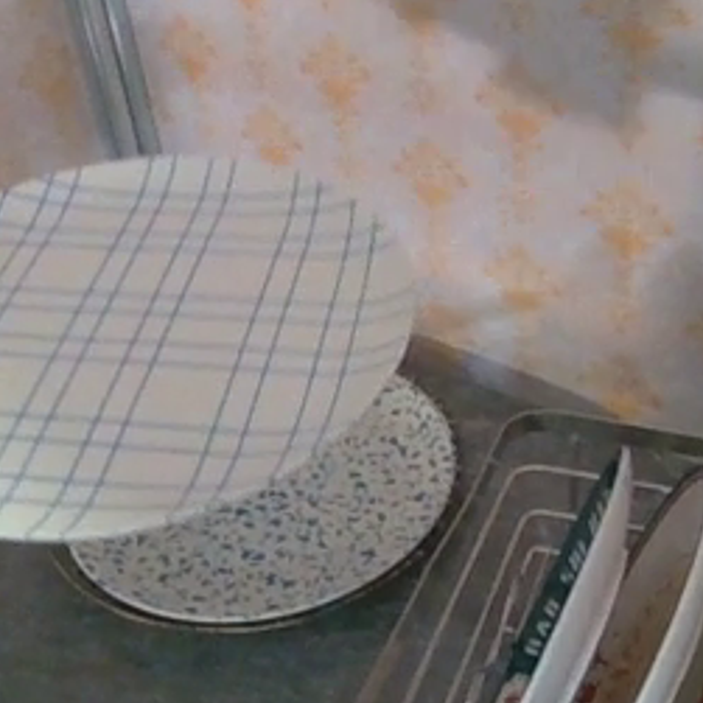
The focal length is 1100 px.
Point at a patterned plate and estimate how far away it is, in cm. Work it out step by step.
Position in the image: (267, 561)
Opposite edges: (136, 611), (451, 446)
Size in the image = sqrt((451 - 136)^2 + (611 - 446)^2) = 356 px
Actual size: about 22.1 cm
Depth = focal length * actual size / size in the image = 1100 * 22.1 / 356 = 68.3 cm
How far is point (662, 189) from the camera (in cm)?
61.4
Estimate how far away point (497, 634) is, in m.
0.609
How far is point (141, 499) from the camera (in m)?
0.392
